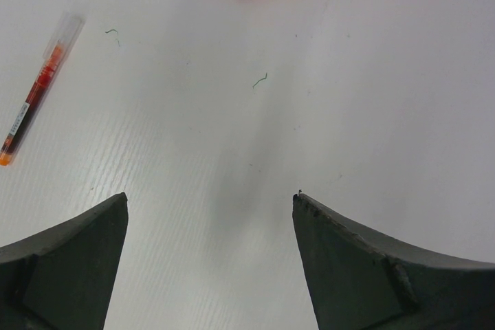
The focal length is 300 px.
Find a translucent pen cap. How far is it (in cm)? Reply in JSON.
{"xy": [71, 23], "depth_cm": 25.5}
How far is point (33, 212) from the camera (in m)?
0.257
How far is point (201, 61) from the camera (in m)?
0.253
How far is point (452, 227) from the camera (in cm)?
24.9
